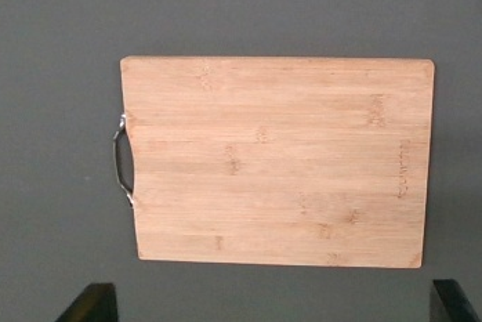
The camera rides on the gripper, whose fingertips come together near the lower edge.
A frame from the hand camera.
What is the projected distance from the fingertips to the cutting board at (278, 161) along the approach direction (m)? 0.421m
